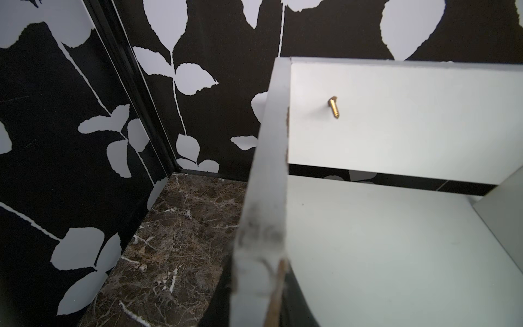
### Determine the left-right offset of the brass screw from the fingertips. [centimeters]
5.0 centimeters to the right

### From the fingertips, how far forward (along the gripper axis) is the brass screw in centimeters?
6.3 centimeters

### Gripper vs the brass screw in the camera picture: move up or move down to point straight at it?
Up

